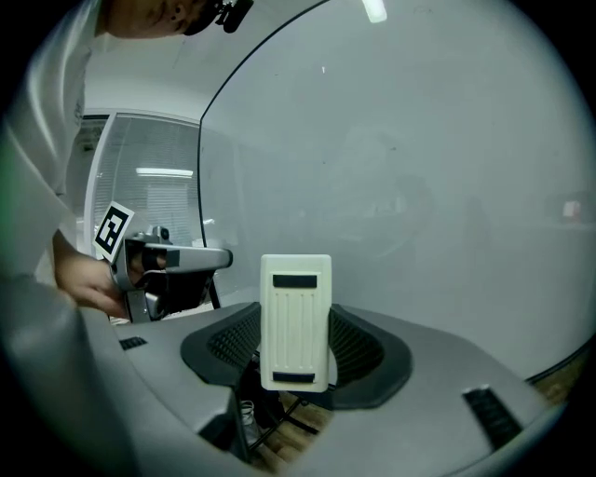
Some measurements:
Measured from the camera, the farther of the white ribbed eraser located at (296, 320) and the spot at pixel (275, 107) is the spot at pixel (275, 107).
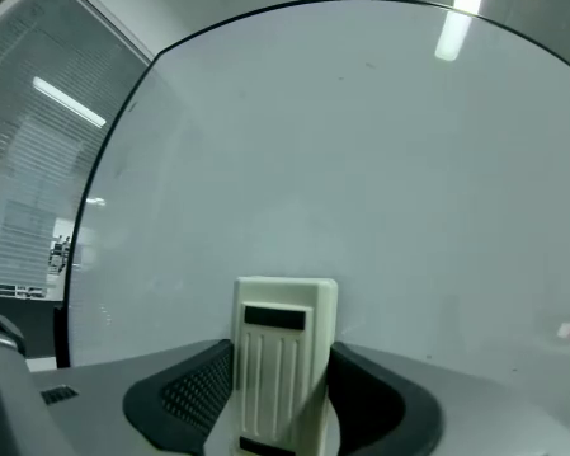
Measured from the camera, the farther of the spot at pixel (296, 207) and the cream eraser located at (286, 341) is the spot at pixel (296, 207).
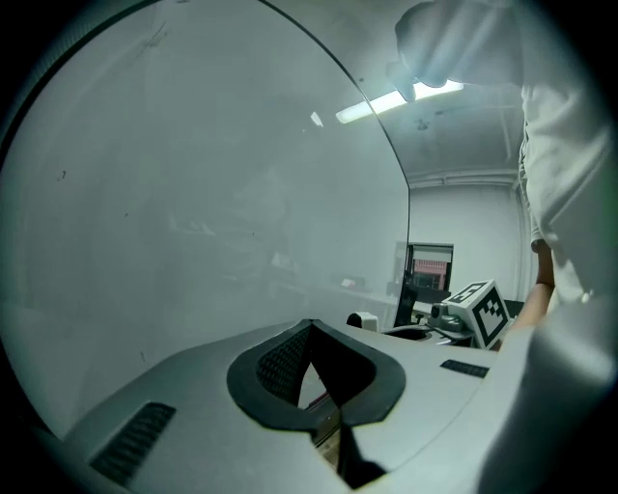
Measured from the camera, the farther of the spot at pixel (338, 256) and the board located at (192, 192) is the spot at pixel (338, 256).
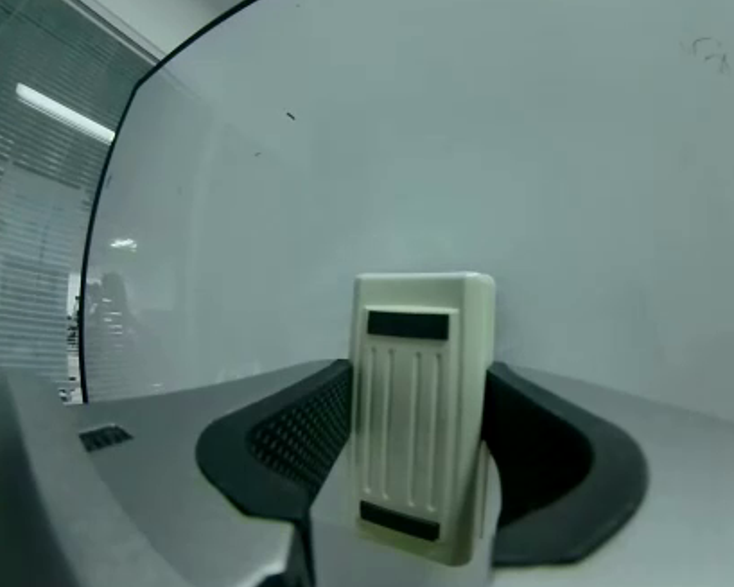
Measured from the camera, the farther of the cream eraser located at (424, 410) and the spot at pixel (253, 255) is the spot at pixel (253, 255).
